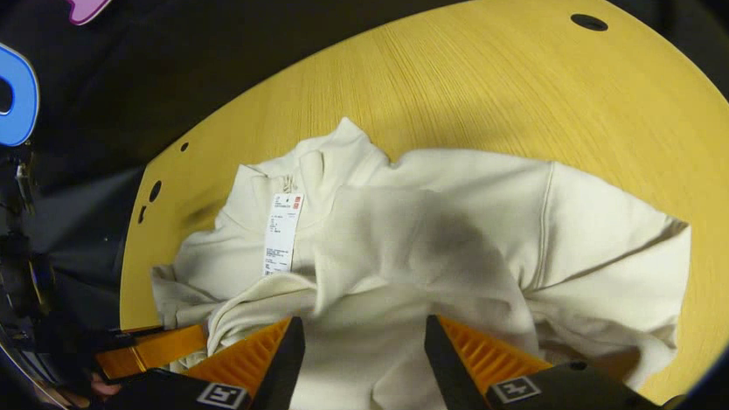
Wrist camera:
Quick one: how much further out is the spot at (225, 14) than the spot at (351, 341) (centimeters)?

6.4

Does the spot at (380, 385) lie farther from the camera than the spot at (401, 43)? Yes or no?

No

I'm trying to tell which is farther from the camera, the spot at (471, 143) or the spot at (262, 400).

spot at (471, 143)

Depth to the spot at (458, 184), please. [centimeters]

21.5

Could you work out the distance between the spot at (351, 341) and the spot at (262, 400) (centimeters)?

12.7

